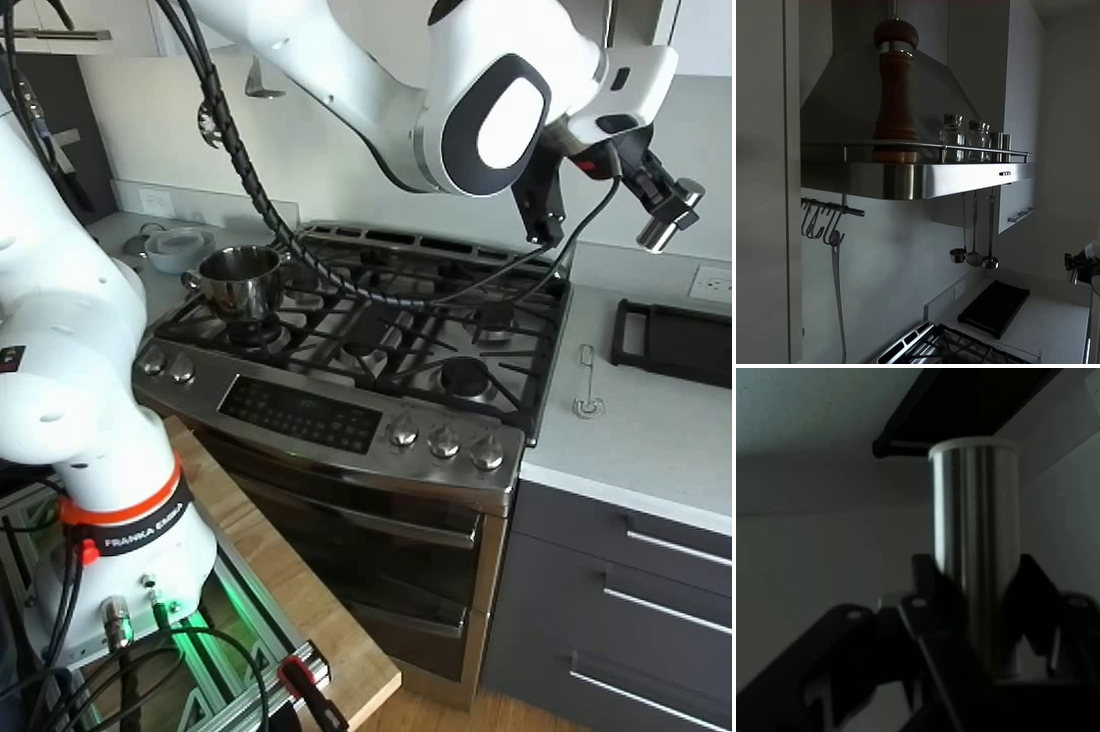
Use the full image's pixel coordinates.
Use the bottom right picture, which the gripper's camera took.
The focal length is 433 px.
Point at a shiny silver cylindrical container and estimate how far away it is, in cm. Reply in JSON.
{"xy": [975, 494], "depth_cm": 14.4}
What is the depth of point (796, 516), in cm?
80.8
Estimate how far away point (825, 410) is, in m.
0.704
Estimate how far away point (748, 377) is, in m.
0.593
